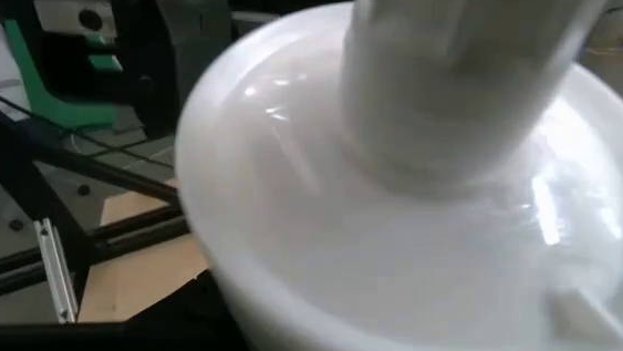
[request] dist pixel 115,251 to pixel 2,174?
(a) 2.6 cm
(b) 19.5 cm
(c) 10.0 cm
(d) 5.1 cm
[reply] (b)
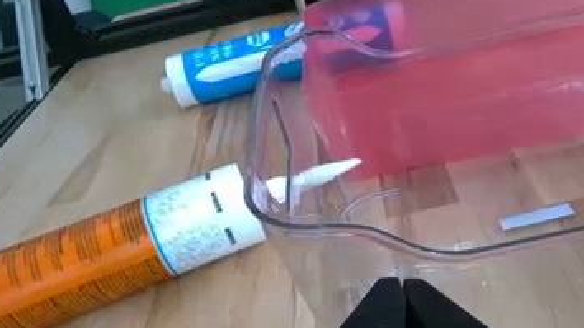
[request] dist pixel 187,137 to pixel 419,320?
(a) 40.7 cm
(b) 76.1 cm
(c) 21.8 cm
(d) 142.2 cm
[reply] (a)
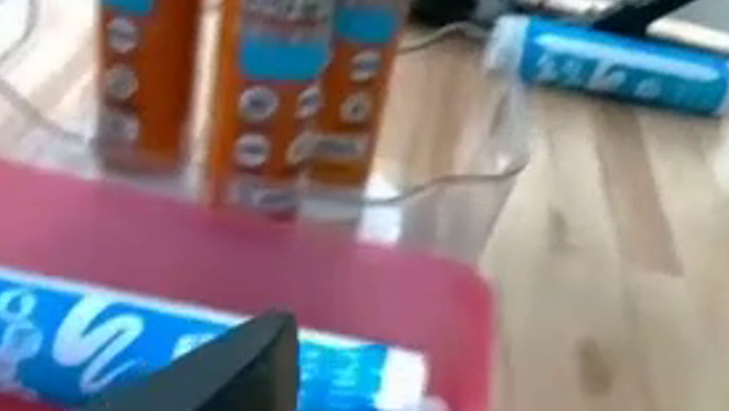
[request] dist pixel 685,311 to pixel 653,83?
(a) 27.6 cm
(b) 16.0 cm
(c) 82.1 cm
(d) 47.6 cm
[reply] (a)
